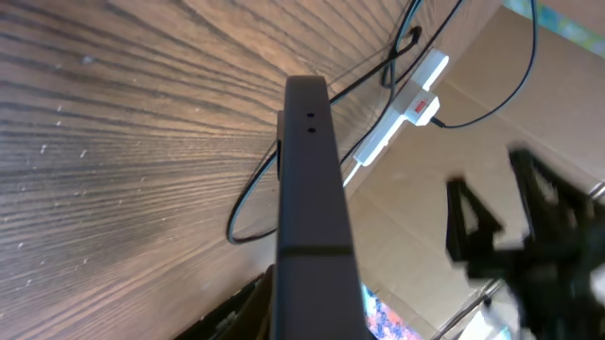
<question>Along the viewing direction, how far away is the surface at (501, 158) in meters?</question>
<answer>0.776 m</answer>
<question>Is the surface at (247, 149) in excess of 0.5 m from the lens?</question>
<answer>No</answer>
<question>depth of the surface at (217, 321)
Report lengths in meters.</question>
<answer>0.439 m</answer>
